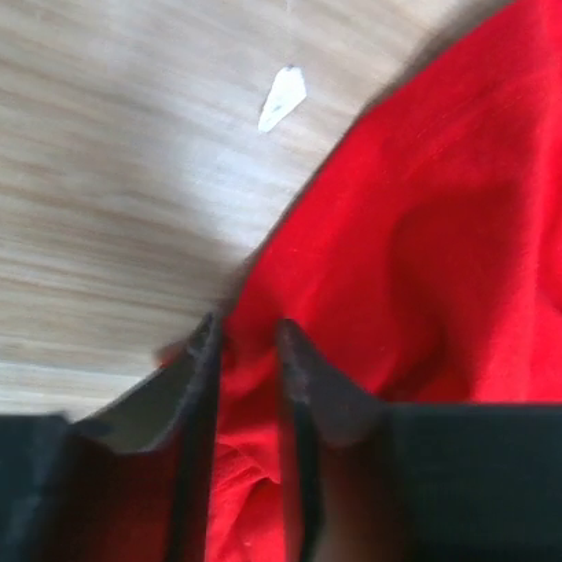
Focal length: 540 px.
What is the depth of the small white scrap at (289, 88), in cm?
12.5
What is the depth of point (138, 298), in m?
0.139
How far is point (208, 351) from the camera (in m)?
0.115
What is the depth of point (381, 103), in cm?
14.1
